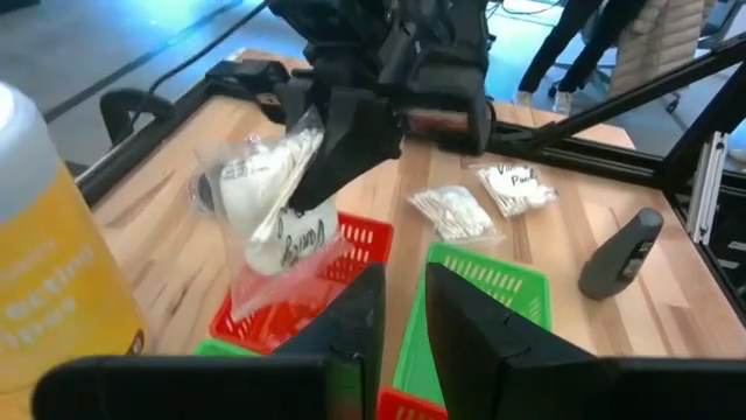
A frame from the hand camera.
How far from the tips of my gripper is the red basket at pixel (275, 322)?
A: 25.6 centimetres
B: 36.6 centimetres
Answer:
A
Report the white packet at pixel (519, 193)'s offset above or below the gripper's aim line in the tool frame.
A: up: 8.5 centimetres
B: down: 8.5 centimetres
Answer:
B
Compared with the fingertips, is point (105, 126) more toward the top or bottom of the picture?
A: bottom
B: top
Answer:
B
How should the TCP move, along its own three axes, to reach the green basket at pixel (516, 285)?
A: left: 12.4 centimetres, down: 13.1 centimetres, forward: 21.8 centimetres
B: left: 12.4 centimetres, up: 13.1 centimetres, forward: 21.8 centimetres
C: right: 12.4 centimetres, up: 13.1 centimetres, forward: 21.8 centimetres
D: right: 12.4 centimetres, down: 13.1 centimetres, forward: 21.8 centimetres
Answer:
D
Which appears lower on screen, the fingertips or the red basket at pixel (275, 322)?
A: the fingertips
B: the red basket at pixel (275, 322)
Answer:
B
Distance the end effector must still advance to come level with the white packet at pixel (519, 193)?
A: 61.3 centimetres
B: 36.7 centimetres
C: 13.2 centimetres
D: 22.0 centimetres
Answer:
B
